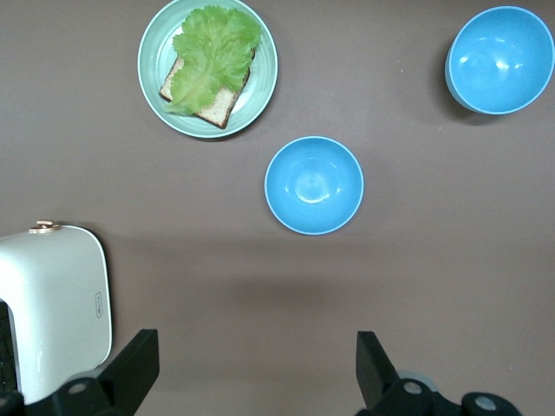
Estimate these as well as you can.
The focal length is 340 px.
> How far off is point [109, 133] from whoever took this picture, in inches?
20.2 in
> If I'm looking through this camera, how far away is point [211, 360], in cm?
55.2 cm
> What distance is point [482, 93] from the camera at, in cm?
48.0 cm
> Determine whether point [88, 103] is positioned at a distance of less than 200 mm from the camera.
no
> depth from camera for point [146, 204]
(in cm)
52.5 cm
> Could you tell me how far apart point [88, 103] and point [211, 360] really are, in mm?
449 mm
